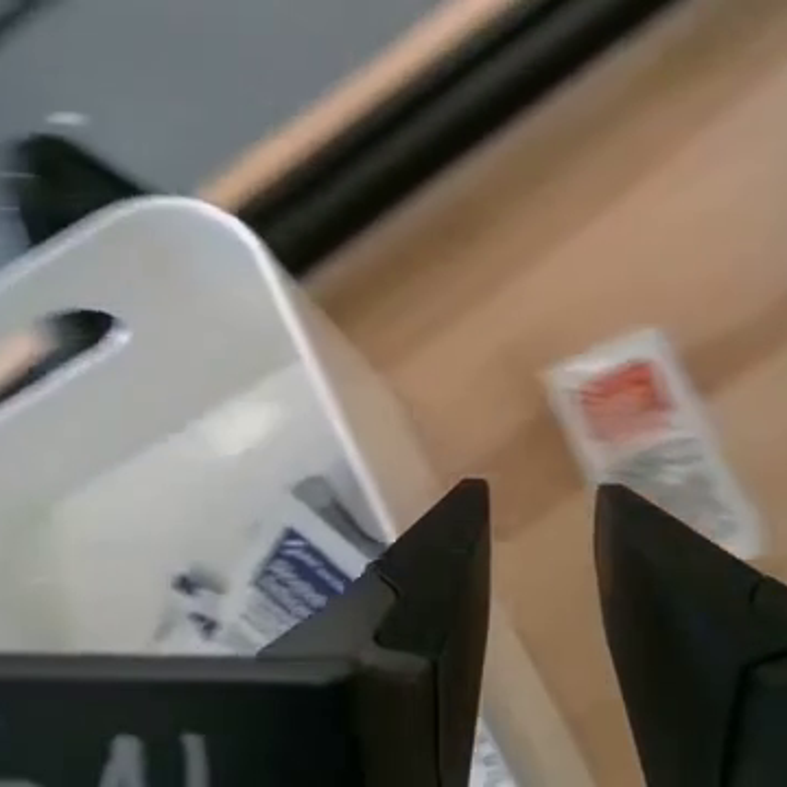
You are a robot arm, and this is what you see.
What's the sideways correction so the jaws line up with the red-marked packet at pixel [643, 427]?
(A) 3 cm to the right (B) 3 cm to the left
A

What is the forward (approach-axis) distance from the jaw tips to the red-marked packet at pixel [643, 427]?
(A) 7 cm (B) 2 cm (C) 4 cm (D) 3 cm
A

